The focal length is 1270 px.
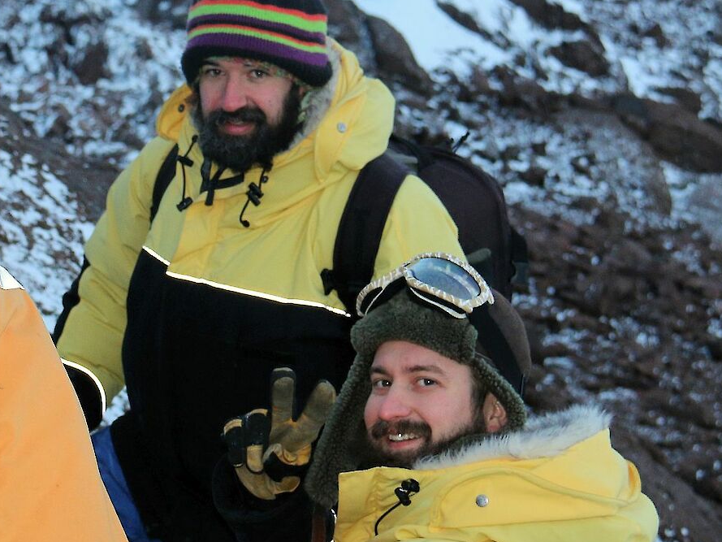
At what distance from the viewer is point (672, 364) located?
8.29 meters

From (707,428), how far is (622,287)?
4.72 ft

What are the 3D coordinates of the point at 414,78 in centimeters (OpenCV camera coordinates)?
(43, -156, 1044)

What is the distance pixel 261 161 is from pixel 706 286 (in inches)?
249

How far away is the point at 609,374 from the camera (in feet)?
26.2

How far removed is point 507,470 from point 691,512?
4558mm

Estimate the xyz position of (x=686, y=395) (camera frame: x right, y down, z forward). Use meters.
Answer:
(1.96, 0.76, 8.00)

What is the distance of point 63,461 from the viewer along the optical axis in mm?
1994

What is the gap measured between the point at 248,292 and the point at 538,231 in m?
6.17

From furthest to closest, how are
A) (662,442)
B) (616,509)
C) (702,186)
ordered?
(702,186)
(662,442)
(616,509)

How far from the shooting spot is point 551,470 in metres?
2.52

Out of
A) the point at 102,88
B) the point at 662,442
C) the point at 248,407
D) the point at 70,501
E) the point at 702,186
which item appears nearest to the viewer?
the point at 70,501

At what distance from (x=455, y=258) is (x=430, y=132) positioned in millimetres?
6990

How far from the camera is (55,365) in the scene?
2.07m

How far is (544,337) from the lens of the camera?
820cm

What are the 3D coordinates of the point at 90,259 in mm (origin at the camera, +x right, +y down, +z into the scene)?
(-852, -36, 3956)

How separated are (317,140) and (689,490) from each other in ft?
14.2

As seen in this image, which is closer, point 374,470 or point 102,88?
point 374,470

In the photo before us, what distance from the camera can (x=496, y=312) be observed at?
10.3 ft

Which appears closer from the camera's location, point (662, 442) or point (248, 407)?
point (248, 407)

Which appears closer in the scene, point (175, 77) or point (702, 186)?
point (175, 77)

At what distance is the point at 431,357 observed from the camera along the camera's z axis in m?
2.96

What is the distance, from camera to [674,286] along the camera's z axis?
362 inches
